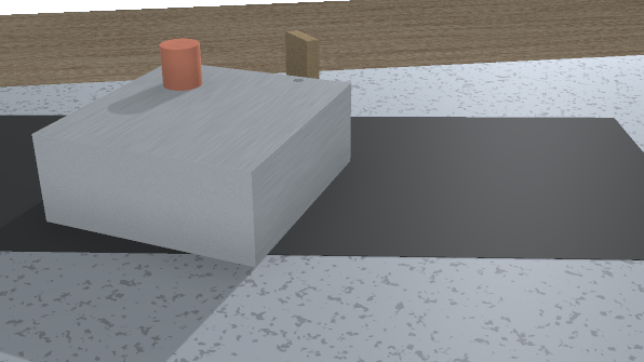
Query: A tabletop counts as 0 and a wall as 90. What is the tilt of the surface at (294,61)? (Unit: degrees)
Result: 90°
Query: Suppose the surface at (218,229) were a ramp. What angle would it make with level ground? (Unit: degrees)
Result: 90°
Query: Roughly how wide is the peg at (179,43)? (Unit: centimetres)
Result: 3.2 cm
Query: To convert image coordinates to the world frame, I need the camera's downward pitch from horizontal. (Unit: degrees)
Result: 26°
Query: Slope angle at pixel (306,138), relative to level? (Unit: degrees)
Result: 90°
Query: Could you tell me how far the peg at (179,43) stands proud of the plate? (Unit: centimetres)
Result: 3.4 cm
